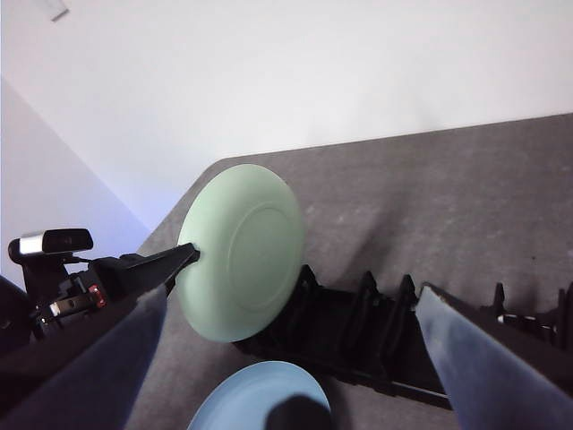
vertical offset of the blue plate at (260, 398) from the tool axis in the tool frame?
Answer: 13.2 in down
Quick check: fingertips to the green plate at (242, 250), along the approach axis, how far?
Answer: 10.3 in
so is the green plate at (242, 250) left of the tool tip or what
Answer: yes
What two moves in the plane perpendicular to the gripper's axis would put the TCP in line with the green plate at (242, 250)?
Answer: 2.1 in left, then 4.5 in down
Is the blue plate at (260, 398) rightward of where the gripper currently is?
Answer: no
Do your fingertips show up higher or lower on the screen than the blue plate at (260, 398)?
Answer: higher
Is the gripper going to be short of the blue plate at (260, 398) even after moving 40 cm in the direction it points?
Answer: no
